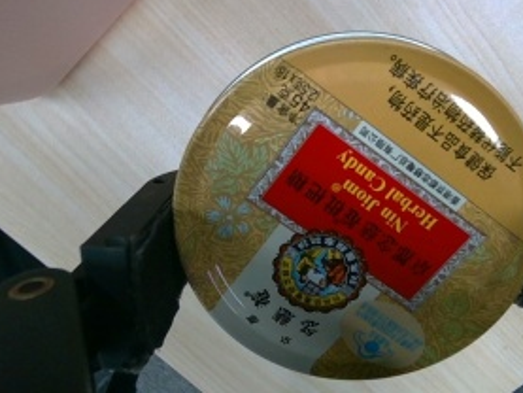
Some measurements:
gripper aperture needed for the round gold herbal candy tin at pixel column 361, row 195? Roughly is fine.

Around 0.06 m across.

